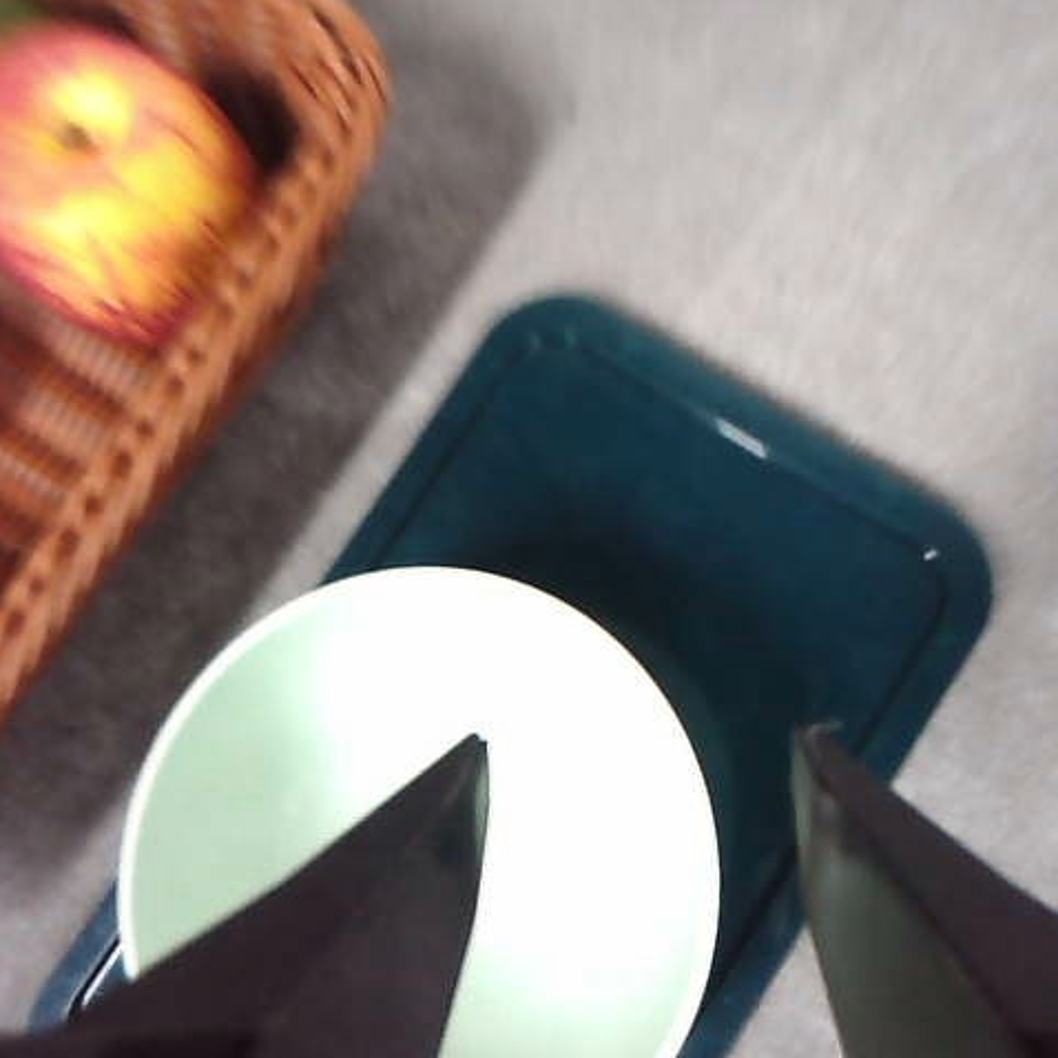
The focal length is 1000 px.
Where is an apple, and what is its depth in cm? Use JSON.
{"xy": [98, 171], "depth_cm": 22.7}
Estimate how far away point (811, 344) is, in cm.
28.0
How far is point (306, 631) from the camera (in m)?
0.222
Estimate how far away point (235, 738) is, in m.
0.226
